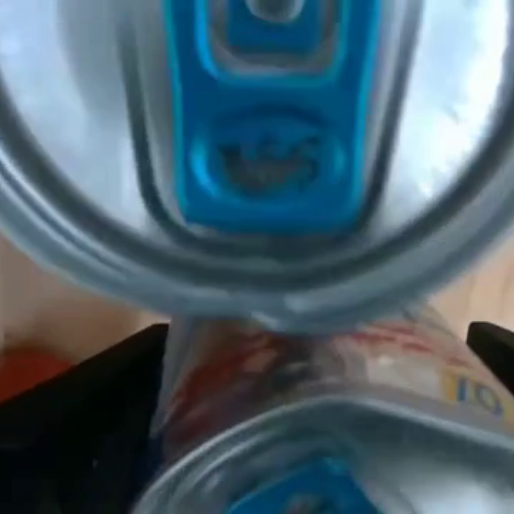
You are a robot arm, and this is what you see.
Swiping on a touchscreen showing this image from the slim can at 293,433 straight over to the silver lid at 30,79, would the swipe go left or right?
A) left
B) right
-> A) left
Suppose the silver lid at 30,79 got nudged directly away from the slim can at 293,433. Would it move to the right or left in the image?
A) left
B) right
-> A) left
